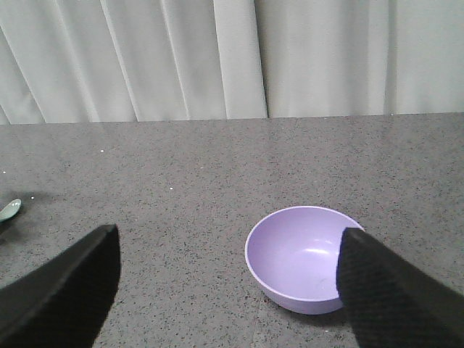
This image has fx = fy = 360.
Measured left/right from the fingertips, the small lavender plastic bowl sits 7.6 centimeters to the right.
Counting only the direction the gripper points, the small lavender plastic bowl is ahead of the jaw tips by 26.7 centimeters.
